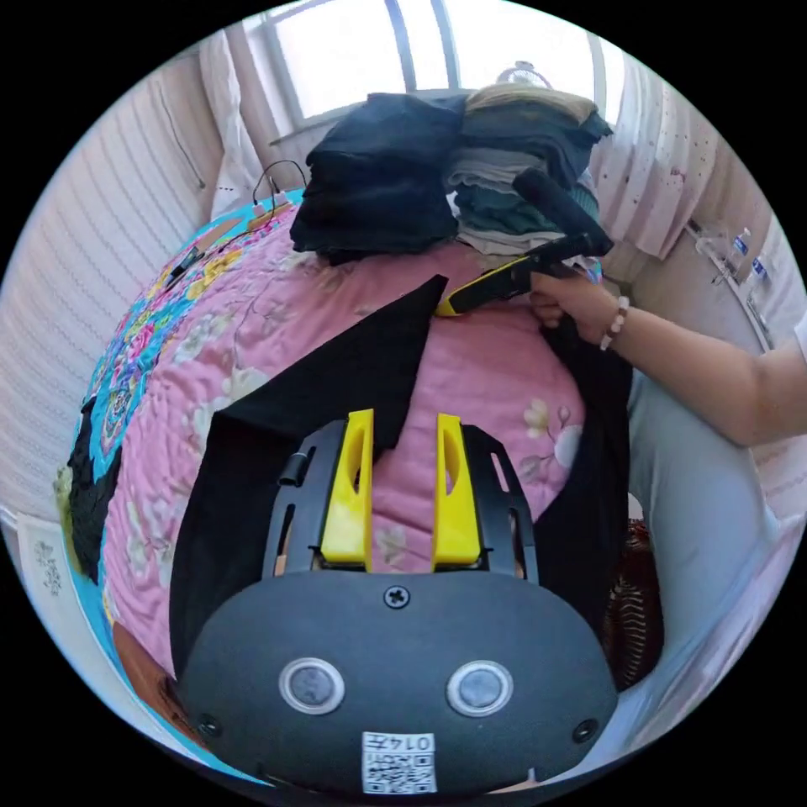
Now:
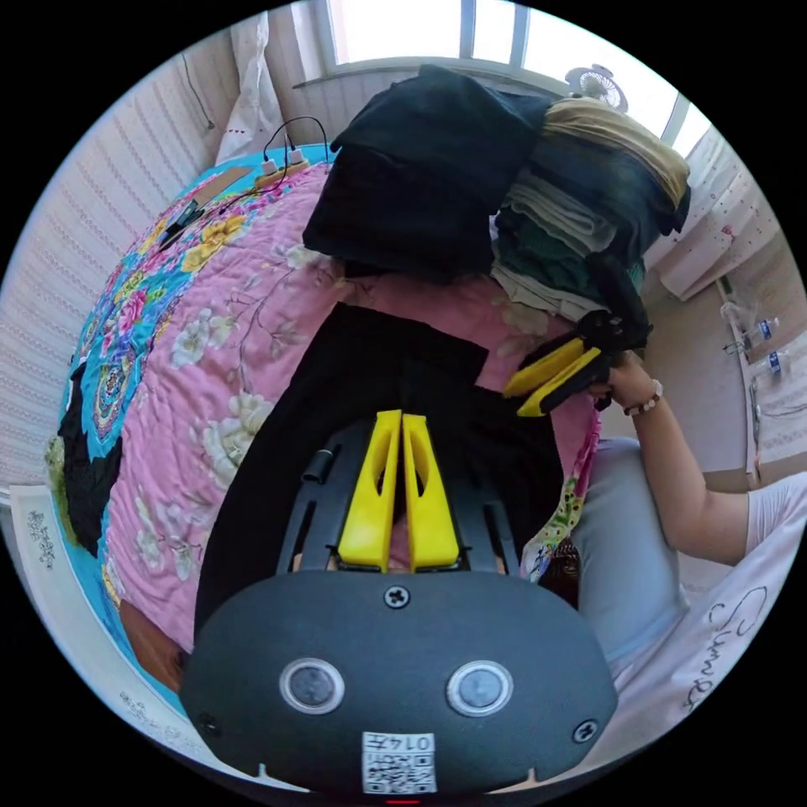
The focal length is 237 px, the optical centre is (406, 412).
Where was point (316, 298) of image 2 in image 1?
[305, 284]
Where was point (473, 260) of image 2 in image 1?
[439, 224]
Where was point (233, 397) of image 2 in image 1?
[226, 378]
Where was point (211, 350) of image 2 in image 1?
[209, 343]
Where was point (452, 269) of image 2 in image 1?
[420, 231]
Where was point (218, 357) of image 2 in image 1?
[215, 345]
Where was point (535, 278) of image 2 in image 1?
[500, 231]
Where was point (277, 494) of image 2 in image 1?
[260, 455]
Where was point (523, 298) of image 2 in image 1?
[494, 249]
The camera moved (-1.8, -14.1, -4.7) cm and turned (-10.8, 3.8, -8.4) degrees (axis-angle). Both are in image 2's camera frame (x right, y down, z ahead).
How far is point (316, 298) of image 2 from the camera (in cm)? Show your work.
Match in image 1: (305, 284)
Lens distortion: too large to triangulate
Depth by eye ≈ 37.3 cm
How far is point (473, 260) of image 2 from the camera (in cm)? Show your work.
Match in image 1: (439, 224)
Lens distortion: too large to triangulate
Depth by eye ≈ 32.2 cm
